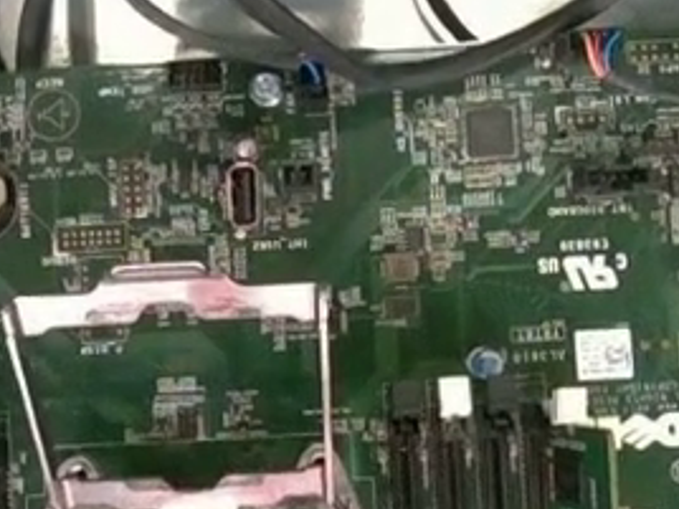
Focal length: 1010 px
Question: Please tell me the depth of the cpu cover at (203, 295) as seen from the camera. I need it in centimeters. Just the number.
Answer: 23.0

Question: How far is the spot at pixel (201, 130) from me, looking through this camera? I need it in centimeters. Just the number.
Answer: 23.6

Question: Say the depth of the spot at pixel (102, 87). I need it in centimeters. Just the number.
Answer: 23.6

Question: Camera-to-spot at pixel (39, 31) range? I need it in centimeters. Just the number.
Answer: 24.9

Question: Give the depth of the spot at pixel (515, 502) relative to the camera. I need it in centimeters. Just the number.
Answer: 22.5

